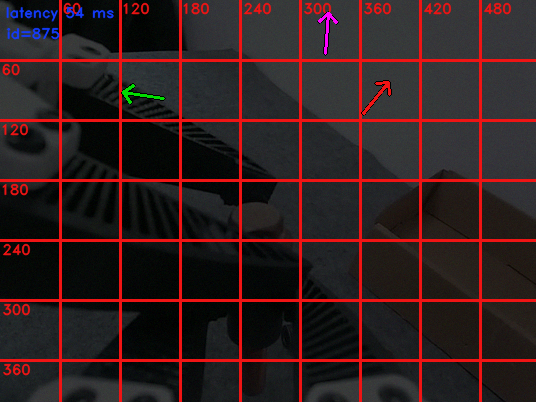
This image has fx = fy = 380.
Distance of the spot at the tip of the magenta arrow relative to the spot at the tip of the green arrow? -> The distance from the spot at the tip of the green arrow to the spot at the tip of the magenta arrow is 20.8 in.
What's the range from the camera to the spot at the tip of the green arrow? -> The distance between the camera and the spot at the tip of the green arrow comes out to 4.4 in.
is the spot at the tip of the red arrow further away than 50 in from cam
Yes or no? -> no
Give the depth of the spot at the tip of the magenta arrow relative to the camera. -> In camera coordinates, the spot at the tip of the magenta arrow has a depth of 22.2 in.
